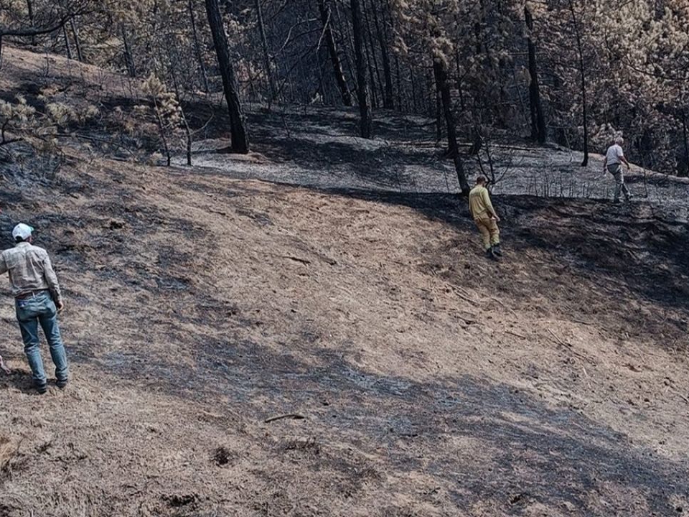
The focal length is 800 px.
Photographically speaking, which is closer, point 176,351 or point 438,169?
point 176,351

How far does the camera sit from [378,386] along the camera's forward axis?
9.65 metres

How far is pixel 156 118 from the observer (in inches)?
884

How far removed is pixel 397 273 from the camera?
1492 centimetres

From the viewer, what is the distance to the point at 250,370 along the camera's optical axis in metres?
9.31

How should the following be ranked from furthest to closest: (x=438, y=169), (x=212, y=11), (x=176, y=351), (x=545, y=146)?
1. (x=545, y=146)
2. (x=438, y=169)
3. (x=212, y=11)
4. (x=176, y=351)

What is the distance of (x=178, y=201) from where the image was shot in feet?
49.8

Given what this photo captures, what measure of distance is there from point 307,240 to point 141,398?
7852 mm

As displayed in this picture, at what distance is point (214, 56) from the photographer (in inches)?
1647

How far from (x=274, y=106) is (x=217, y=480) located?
25998mm

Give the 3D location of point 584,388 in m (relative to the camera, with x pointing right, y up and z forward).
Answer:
(3.51, -1.89, 11.64)

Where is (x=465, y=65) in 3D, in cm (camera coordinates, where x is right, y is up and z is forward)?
(311, 495, 2055)

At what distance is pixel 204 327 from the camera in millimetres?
10426

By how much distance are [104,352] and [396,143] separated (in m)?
19.0

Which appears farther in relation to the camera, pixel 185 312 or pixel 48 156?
pixel 48 156

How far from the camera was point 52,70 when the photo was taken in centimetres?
2706

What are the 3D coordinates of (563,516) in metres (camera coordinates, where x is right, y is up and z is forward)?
(1.84, -2.17, 6.70)

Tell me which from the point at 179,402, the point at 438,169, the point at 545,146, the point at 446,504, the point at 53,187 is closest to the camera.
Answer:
the point at 446,504

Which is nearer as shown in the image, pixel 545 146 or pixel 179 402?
pixel 179 402

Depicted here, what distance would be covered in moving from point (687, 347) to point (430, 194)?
24.2 ft

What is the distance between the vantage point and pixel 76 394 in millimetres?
7501

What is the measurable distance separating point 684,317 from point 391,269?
6.43 m

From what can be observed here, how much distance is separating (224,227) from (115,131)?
25.4ft
